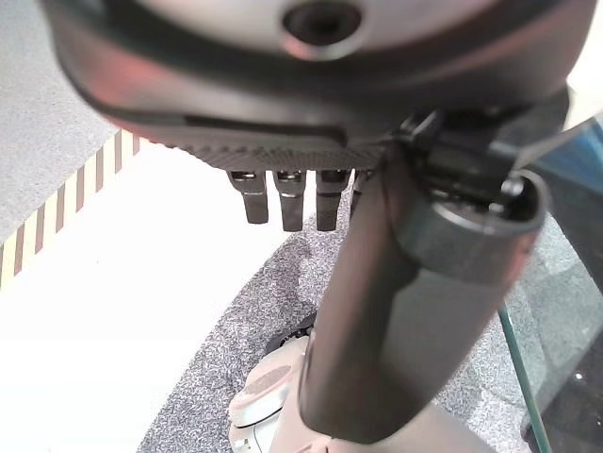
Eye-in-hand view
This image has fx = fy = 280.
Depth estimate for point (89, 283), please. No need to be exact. approx. 59 centimetres
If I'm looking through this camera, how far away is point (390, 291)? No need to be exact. approx. 5 centimetres
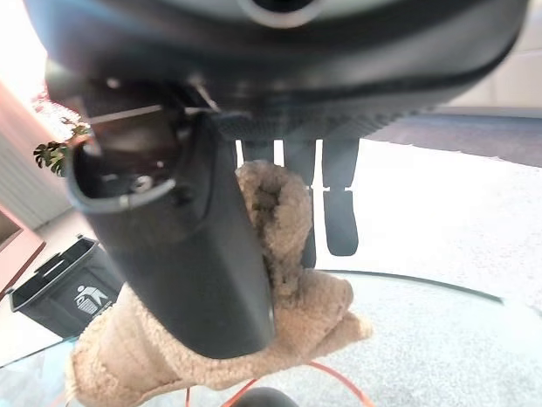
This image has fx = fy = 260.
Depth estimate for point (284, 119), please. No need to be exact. approx. 7 centimetres
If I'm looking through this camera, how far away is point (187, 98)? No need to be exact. approx. 6 centimetres
